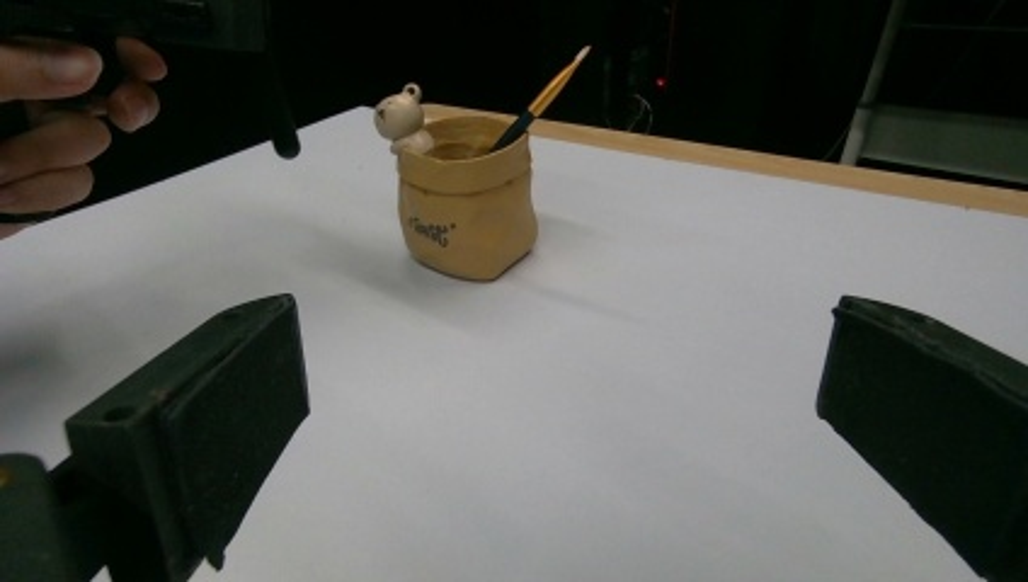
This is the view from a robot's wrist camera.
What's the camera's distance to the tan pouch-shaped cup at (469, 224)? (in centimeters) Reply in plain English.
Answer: The tan pouch-shaped cup at (469, 224) sits 28.8 cm from the camera.
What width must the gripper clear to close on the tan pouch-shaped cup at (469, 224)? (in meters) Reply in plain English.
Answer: The physical width of the tan pouch-shaped cup at (469, 224) comes out to 0.076 m.
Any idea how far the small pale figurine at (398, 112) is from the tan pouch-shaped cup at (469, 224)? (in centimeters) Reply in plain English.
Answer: Going straight from the small pale figurine at (398, 112) to the tan pouch-shaped cup at (469, 224) covers 6.9 cm.
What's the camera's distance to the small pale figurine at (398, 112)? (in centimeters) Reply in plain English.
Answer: The camera is separated from the small pale figurine at (398, 112) by 27.8 cm.
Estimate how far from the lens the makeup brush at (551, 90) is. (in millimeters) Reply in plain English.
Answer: The makeup brush at (551, 90) sits 275 mm from the camera.
